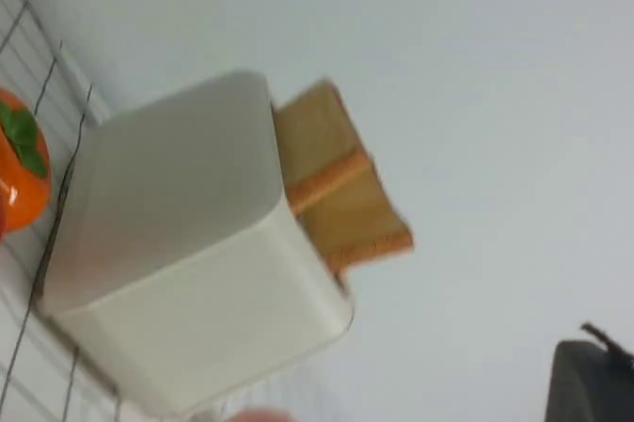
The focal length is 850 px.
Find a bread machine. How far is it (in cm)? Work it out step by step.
Position in the image: (184, 239)
Opposite edges: (40, 308), (291, 212)
Span in pixels = √((291 − 40)² + (308 − 212)²) = 269 px
True span ≈ 15.1 cm
Depth = focal length × true span ÷ span in pixels = 850 × 15.1 ÷ 269 = 47.7 cm
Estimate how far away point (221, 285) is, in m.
0.477
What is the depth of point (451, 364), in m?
1.013
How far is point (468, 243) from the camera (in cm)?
91.1
